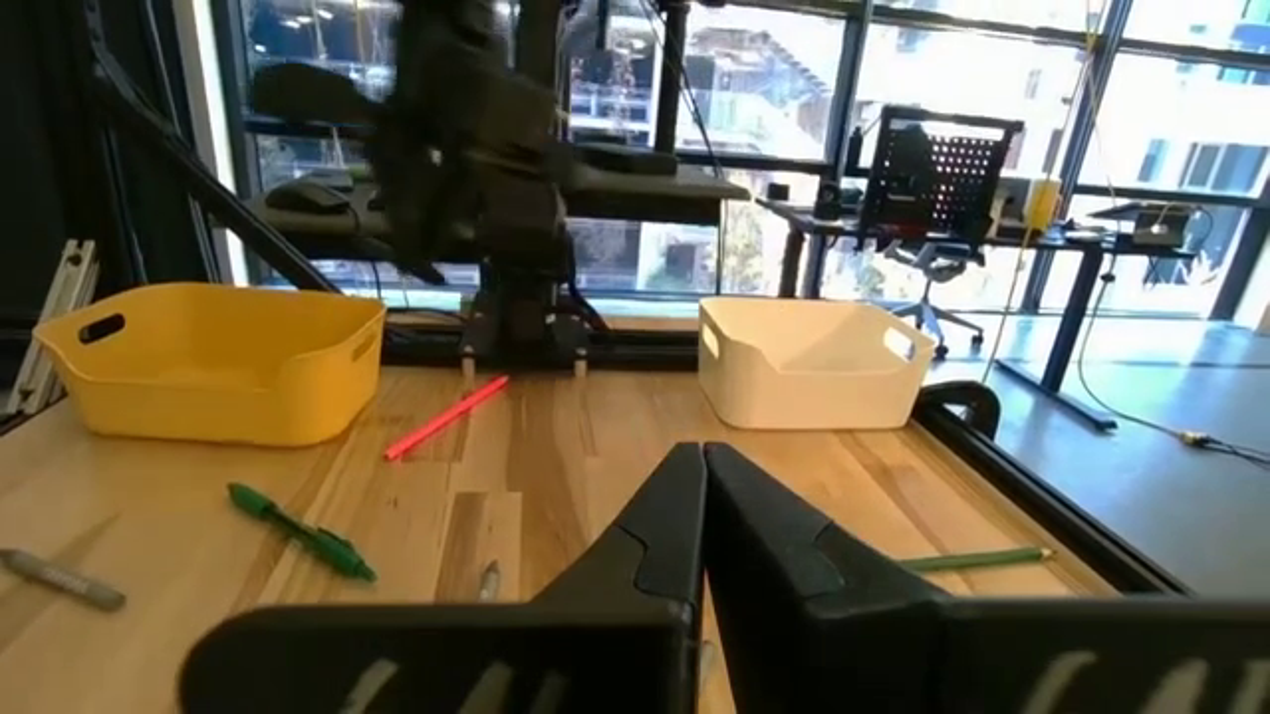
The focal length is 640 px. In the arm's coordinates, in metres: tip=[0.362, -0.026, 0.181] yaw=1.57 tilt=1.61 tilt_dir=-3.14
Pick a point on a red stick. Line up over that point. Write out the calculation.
Red stick: pixel (443, 419)
Where the gripper would land: below the picture
Offset right in the picture ~ -0.158 m
Offset up in the picture ~ 0.375 m
Picture right, in the arm's axes = (cos(yaw), sin(yaw)) = (cos(1.57), sin(1.57)) = (0.001, 1.000)
Picture up, in the arm's axes = (-sin(yaw), cos(yaw)) = (-1.000, 0.001)
Move = offset right * picture right + offset up * picture up = -0.158 * (0.001, 1.000) + 0.375 * (-1.000, 0.001) = (-0.375, -0.158) m
New position = tip + move = (0.362, -0.026) + (-0.375, -0.158) = (-0.013, -0.184) m
Length of the move = sqrt((-0.375)**2 + (-0.158)**2) = 0.407 m
Lined up already (within 0.02 m)? 0.407 >= 0.02, so no
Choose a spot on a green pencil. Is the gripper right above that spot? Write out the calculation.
Green pencil: pixel (1016, 556)
Where the gripper would land: below the picture
Offset right in the picture ~ 0.246 m
Offset up in the picture ~ 0.253 m
Picture right, in the arm's axes = (cos(yaw), sin(yaw)) = (cos(1.57), sin(1.57)) = (0.001, 1.000)
Picture up, in the arm's axes = (-sin(yaw), cos(yaw)) = (-1.000, 0.001)
Move = offset right * picture right + offset up * picture up = 0.246 * (0.001, 1.000) + 0.253 * (-1.000, 0.001) = (-0.253, 0.246) m
New position = tip + move = (0.362, -0.026) + (-0.253, 0.246) = (0.109, 0.220) m
Length of the move = sqrt((-0.253)**2 + 0.246**2) = 0.353 m
Lined up (within 0.02 m)? 0.353 >= 0.02, so no
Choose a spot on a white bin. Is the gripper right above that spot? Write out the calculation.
White bin: pixel (774, 389)
Where the gripper would land: below the picture
Offset right in the picture ~ 0.109 m
Offset up in the picture ~ 0.404 m
Picture right, in the arm's axes = (cos(yaw), sin(yaw)) = (cos(1.57), sin(1.57)) = (0.001, 1.000)
Picture up, in the arm's axes = (-sin(yaw), cos(yaw)) = (-1.000, 0.001)
Move = offset right * picture right + offset up * picture up = 0.109 * (0.001, 1.000) + 0.404 * (-1.000, 0.001) = (-0.404, 0.109) m
New position = tip + move = (0.362, -0.026) + (-0.404, 0.109) = (-0.042, 0.083) m
Length of the move = sqrt((-0.404)**2 + 0.109**2) = 0.418 m
Lined up (within 0.02 m)? 0.418 >= 0.02, so no
